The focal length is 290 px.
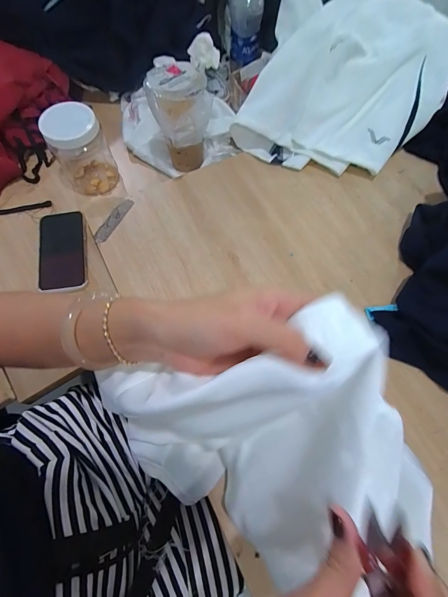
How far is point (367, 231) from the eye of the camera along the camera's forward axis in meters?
0.514

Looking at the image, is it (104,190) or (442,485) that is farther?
(104,190)

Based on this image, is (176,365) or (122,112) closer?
(176,365)

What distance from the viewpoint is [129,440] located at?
398mm

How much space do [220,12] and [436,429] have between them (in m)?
0.939

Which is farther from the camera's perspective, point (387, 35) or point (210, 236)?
point (387, 35)

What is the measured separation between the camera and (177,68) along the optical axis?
510mm

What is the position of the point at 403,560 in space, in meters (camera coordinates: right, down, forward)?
(0.092, 0.135, 0.140)

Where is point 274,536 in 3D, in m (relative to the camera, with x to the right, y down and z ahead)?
(0.047, 0.223, 0.258)

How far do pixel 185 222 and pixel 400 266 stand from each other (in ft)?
1.223

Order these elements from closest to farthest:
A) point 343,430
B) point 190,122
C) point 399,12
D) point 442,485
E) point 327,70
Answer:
point 343,430, point 442,485, point 190,122, point 327,70, point 399,12

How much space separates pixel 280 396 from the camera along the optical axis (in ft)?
0.632

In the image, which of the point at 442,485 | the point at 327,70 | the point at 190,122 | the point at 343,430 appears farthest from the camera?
the point at 327,70

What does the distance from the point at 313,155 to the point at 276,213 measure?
146mm

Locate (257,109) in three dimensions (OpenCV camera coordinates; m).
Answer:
(0.060, -0.339, 0.542)

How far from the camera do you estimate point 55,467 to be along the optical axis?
1.104ft

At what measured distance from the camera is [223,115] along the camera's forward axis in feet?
2.110

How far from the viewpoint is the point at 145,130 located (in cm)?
63.3

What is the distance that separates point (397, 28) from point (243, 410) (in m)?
0.761

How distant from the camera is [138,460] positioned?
15.70 inches

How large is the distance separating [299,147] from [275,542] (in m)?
0.608

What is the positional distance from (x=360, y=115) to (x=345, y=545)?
25.48 inches

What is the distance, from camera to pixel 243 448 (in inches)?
11.45
